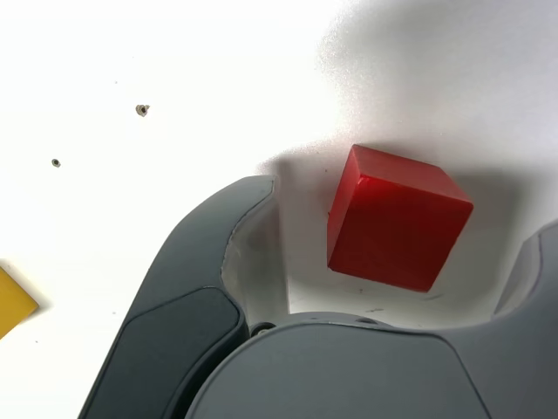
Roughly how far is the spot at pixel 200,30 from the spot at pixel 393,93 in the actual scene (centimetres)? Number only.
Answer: 8.2
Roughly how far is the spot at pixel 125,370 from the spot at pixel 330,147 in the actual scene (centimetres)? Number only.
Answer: 11.7
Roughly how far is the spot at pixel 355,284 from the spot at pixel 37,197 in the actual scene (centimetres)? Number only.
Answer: 17.6
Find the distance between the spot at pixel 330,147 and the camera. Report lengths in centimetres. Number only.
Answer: 15.0
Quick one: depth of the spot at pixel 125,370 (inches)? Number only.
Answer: 2.4
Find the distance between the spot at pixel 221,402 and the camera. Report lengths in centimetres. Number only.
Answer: 5.3
